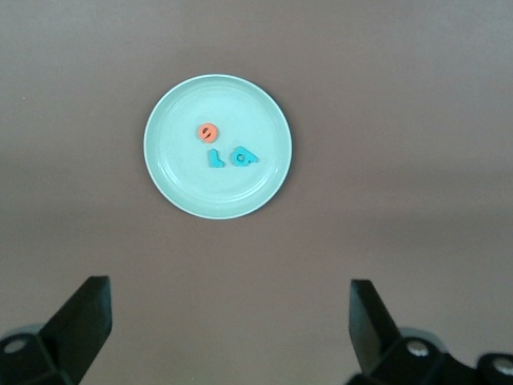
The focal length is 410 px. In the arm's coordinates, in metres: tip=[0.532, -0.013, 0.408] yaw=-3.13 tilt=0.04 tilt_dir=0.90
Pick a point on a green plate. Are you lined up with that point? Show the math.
Green plate: at (175, 175)
Where the gripper would land: (257, 140)
Offset right in the image ≈ -0.115 m
Offset up in the image ≈ -0.049 m
Image right, in the arm's axes = (cos(yaw), sin(yaw)) = (cos(-3.13), sin(-3.13)) = (-1.000, -0.012)
Image up, in the arm's axes = (-sin(yaw), cos(yaw)) = (0.012, -1.000)
Move = offset right × image right + offset up × image up = -0.115 × (-1.000, -0.012) + (-0.049) × (0.012, -1.000) = (0.114, 0.050) m
New position = tip + move = (0.532, -0.013) + (0.114, 0.050) = (0.646, 0.037) m
Length of the move = √(0.114² + 0.050²) = 0.124 m
Lined up (within 0.02 m)? 0.124 ≥ 0.02, so no
